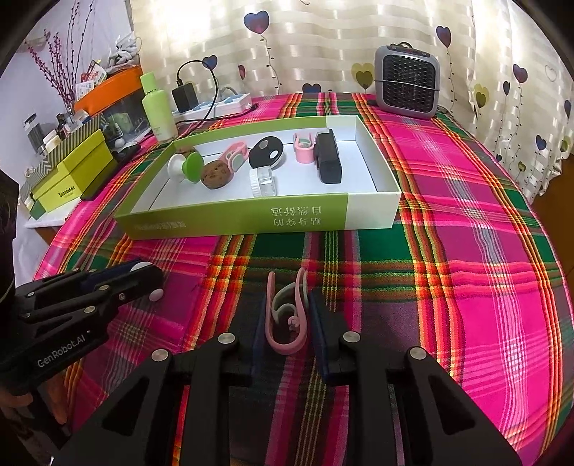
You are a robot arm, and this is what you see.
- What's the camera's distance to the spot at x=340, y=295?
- About 5.0 in
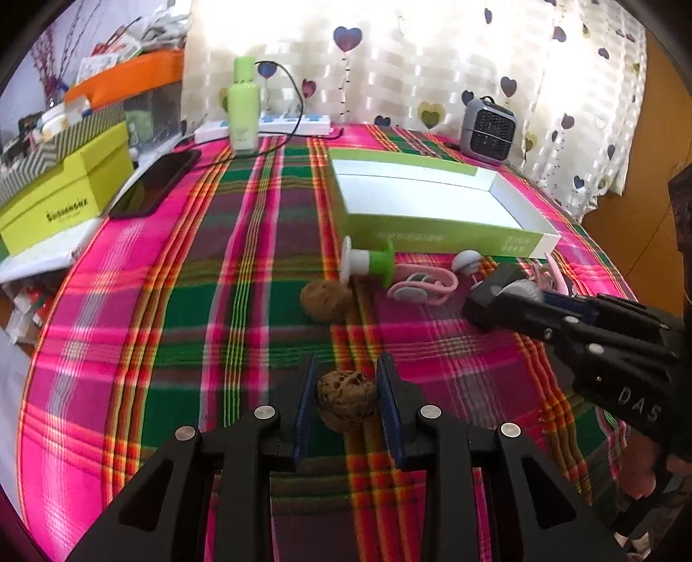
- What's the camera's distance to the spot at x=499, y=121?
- About 14.9 in
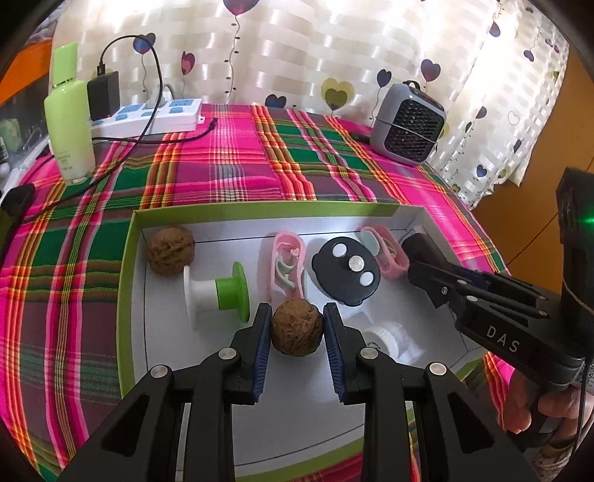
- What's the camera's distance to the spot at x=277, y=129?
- About 11.7 in
